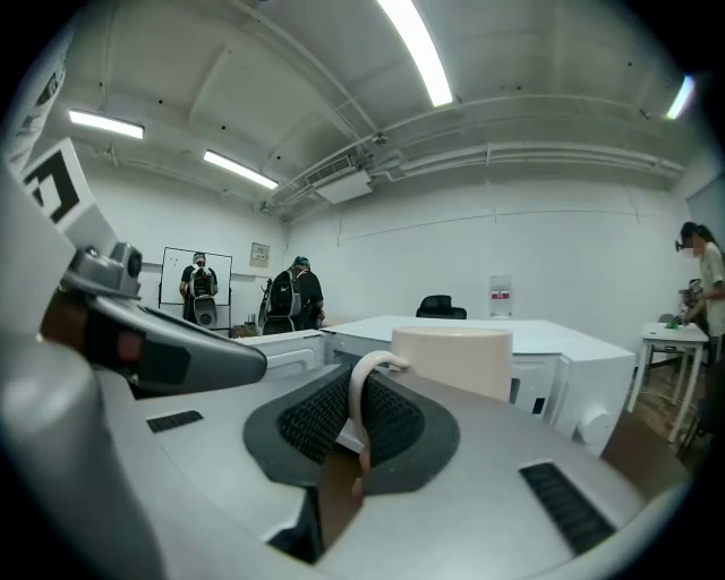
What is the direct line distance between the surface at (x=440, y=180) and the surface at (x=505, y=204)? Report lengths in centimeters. 100.1
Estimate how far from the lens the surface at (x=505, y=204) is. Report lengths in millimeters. 1695
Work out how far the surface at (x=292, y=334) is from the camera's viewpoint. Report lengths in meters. 0.258
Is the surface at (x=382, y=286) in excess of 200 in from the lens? No.
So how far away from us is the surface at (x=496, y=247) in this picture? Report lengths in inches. 69.5
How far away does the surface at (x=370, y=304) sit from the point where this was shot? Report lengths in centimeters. 272.1
